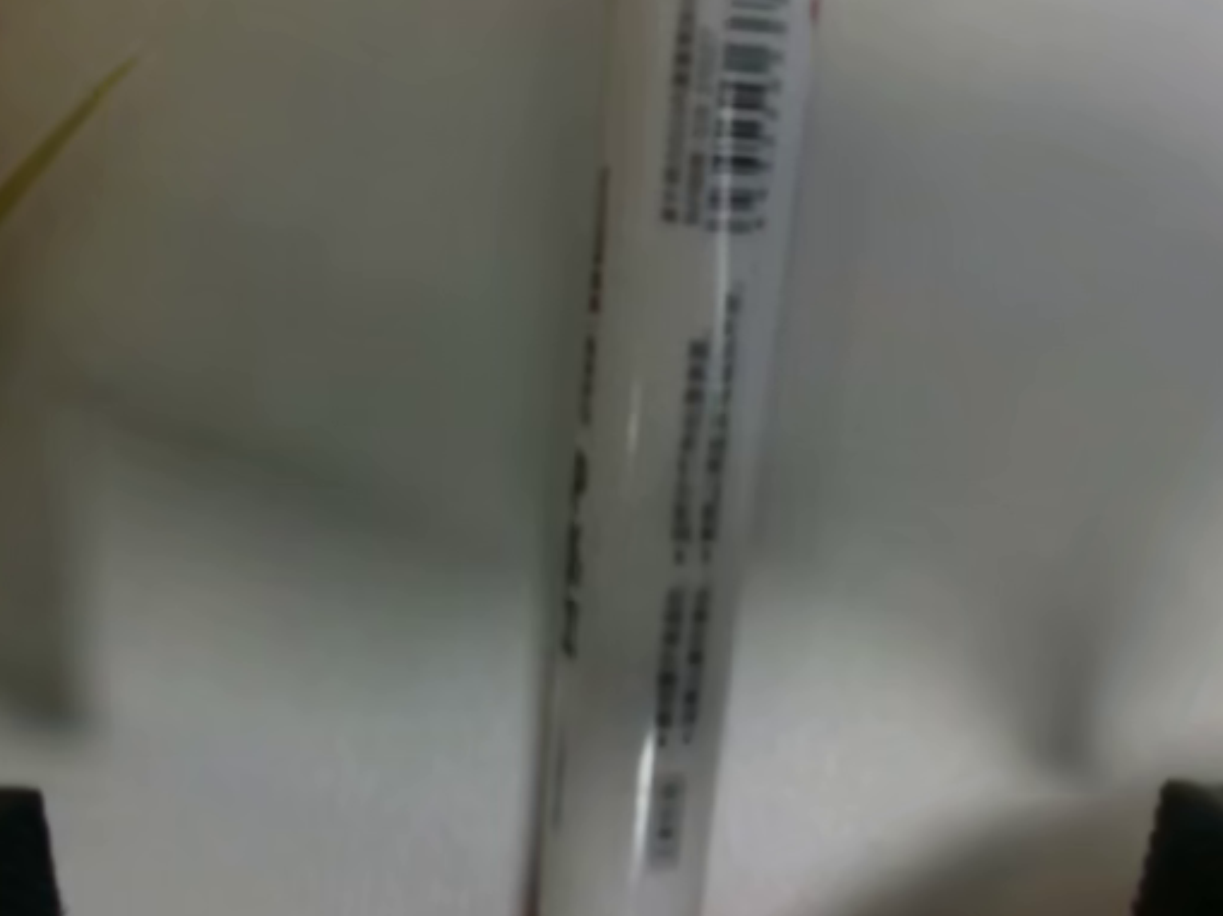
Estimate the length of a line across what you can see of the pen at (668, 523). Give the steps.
Real size ~ 1.6 cm
Opposite edges: (566, 513), (745, 531)
Size in pixels = sqrt((745 - 566)**2 + (531 - 513)**2) = 180 px
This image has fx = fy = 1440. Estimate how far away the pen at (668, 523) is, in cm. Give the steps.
Distance from the camera = focal length * real size / size in pixels = 1440 * 1.6 / 180 = 12.8 cm
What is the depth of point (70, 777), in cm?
14.1
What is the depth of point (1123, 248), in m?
0.126
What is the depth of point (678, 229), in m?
0.116
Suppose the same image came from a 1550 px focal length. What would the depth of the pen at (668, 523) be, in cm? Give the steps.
Distance from the camera = focal length * real size / size in pixels = 1550 * 1.6 / 180 = 13.8 cm
